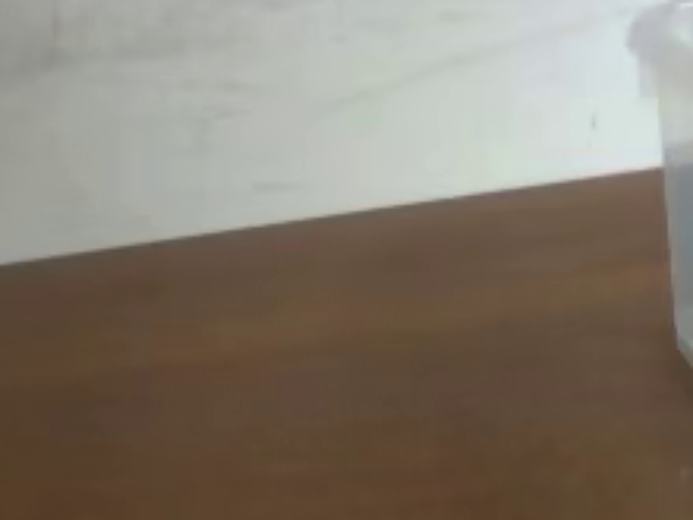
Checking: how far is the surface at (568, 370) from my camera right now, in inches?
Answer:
It's about 17.7 in away.
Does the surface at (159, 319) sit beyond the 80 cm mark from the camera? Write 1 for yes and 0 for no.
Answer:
0
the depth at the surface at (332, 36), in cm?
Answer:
Around 58.5 cm.
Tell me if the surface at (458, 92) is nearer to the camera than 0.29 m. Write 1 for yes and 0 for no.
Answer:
0
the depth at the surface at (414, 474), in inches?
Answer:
15.6 in or so.
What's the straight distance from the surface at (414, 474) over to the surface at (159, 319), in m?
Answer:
Roughly 0.198 m in a straight line.
